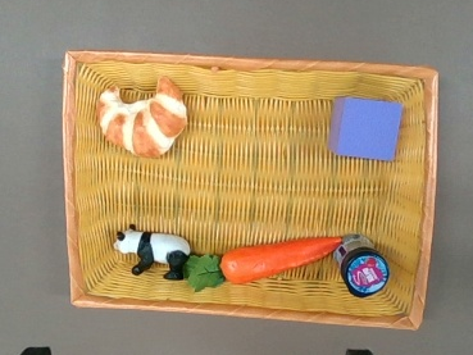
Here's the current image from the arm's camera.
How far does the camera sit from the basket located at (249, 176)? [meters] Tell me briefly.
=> The basket located at (249, 176) sits 0.589 meters from the camera.
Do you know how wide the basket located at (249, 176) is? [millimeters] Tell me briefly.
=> The basket located at (249, 176) is roughly 277 millimeters across.
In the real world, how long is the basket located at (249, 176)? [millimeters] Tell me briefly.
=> Along its longest axis, the basket located at (249, 176) measures 395 millimeters.
